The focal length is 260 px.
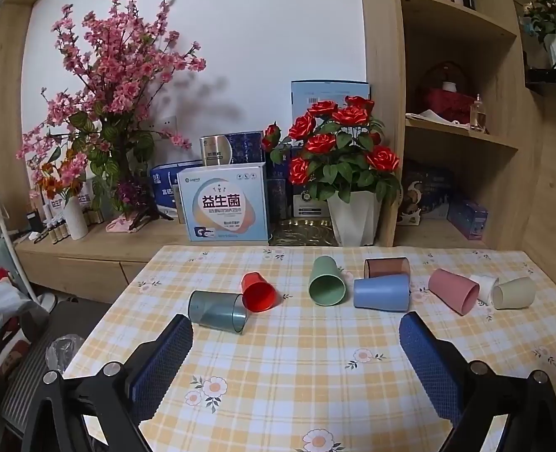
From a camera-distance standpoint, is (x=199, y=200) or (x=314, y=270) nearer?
(x=314, y=270)

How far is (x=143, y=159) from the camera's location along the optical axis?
1005 mm

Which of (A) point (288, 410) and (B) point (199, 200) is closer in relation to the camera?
(A) point (288, 410)

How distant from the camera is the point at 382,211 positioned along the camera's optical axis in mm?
694

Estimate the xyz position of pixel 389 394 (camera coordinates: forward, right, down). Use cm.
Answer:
(28.6, 15.8, 24.2)

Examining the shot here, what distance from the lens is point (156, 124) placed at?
0.977 meters

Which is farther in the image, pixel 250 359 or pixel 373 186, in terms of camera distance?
pixel 373 186

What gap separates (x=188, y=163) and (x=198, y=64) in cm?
41.0

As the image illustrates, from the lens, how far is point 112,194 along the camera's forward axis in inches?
36.97

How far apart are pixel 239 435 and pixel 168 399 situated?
124 mm

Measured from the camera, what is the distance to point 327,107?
1.858ft

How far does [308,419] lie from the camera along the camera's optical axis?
26.9 centimetres

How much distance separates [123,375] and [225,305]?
356 mm

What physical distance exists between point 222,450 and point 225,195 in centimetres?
65.7

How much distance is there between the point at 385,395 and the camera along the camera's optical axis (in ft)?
0.937

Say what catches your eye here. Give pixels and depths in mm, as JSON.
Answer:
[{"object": "rose pot", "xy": [354, 218], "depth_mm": 671}]

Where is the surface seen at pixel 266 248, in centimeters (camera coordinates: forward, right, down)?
(71.3, -3.3, 6.1)

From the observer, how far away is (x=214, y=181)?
2.453ft
